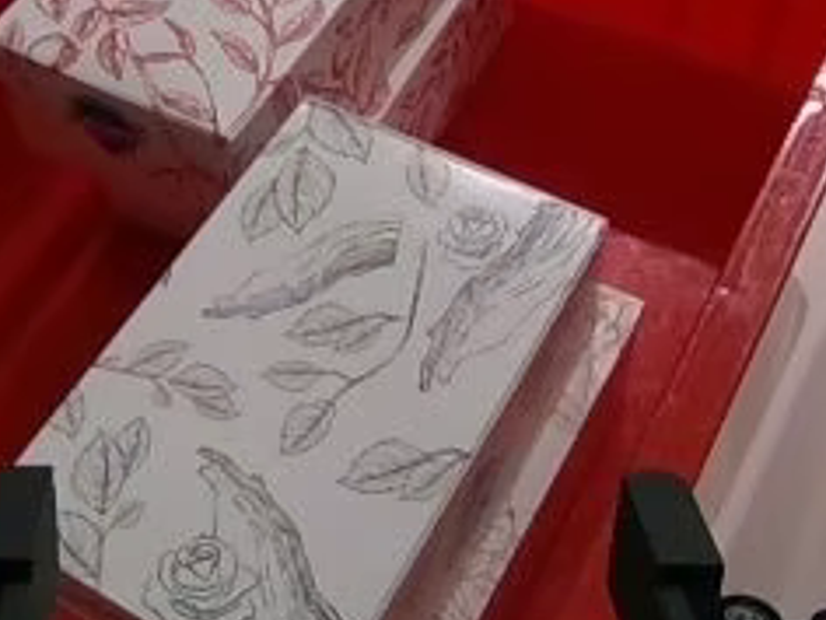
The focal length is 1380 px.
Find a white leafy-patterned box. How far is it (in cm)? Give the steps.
Pixel: (264, 453)
Endpoints: (135, 319), (464, 492)
Size in the image = √((464 − 135)² + (492 − 319)²) = 372 px
Actual size ≈ 6.8 cm
Depth = focal length × actual size / size in the image = 1380 × 6.8 / 372 = 25.2 cm
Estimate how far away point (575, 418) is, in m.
0.27
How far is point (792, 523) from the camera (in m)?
0.30
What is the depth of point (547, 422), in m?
0.27
